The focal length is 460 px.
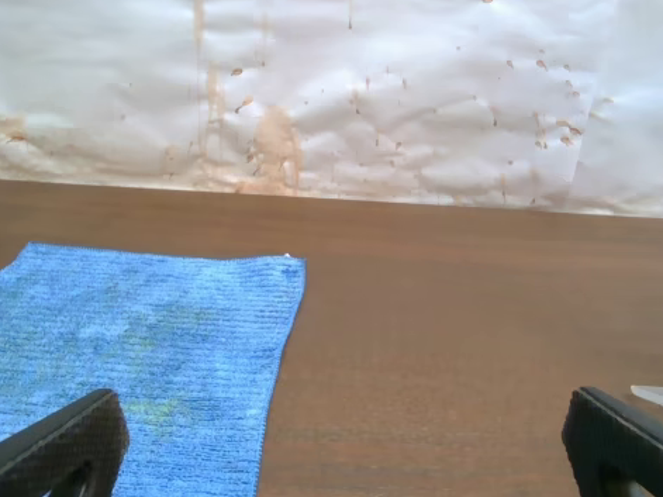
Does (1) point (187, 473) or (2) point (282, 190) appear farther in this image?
(2) point (282, 190)

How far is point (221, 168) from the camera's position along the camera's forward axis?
2.053ft

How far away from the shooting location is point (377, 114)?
579 mm

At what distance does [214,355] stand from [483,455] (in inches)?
7.99

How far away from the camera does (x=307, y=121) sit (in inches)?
23.22

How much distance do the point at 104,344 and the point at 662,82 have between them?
661 millimetres

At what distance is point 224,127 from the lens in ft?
1.966

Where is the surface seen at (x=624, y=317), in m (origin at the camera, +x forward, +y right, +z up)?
(0.413, 0.268, -0.063)

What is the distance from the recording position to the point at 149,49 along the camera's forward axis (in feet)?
1.843

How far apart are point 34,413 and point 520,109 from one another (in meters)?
0.576

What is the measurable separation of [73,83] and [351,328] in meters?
0.490

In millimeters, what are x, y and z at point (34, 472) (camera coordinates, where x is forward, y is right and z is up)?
(75, -49, -37)

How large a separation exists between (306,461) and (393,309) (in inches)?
6.80

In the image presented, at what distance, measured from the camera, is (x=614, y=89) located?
0.546 metres

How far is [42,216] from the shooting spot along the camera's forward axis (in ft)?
1.826

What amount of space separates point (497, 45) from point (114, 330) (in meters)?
0.508

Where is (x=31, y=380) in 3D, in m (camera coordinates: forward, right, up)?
(0.322, -0.212, -0.094)

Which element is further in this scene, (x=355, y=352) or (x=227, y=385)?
(x=355, y=352)

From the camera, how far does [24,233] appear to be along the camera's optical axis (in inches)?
20.41

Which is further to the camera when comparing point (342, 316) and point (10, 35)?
point (10, 35)

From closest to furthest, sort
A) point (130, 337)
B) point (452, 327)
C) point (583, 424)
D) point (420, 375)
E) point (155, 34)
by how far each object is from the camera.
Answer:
point (583, 424) < point (420, 375) < point (130, 337) < point (452, 327) < point (155, 34)

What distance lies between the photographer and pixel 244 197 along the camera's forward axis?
2.046 feet

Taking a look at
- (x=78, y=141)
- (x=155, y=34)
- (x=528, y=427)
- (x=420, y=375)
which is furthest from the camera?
(x=78, y=141)
